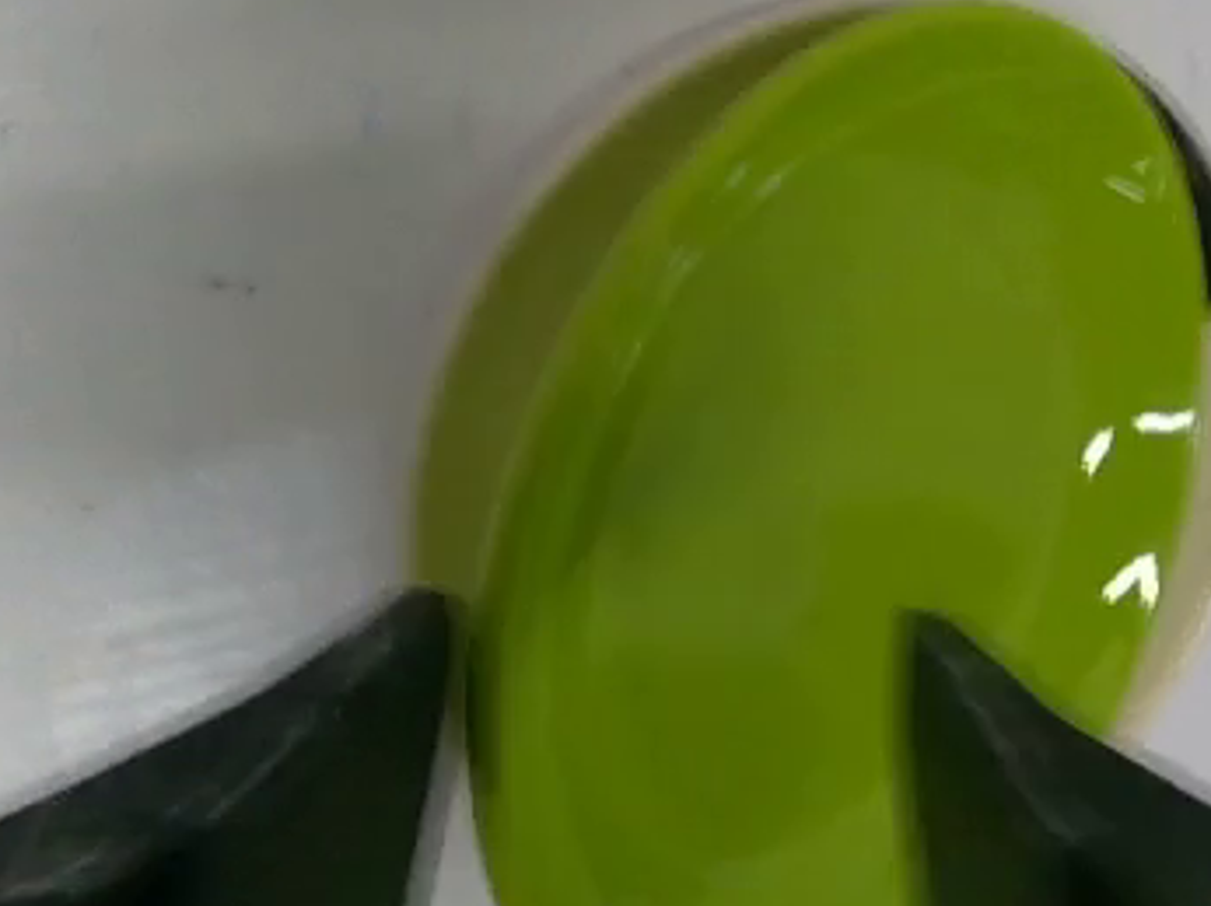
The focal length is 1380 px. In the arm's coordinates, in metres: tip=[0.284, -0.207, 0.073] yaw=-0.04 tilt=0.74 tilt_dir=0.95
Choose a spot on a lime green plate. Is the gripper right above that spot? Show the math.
Lime green plate: at (869, 379)
Going straight down, the gripper lands at: (585, 563)
Offset right in the image ≈ 0.048 m
Offset up in the image ≈ 0.016 m
Image right, in the arm's axes = (cos(yaw), sin(yaw)) = (cos(-0.04), sin(-0.04)) = (0.999, -0.040)
Image up, in the arm's axes = (-sin(yaw), cos(yaw)) = (0.040, 0.999)
Move = offset right × image right + offset up × image up = 0.048 × (0.999, -0.040) + 0.016 × (0.040, 0.999) = (0.049, 0.014) m
New position = tip + move = (0.284, -0.207) + (0.049, 0.014) = (0.333, -0.193) m
Length of the move = √(0.049² + 0.014²) = 0.051 m
Lined up (within 0.02 m)? 0.051 ≥ 0.02, so no
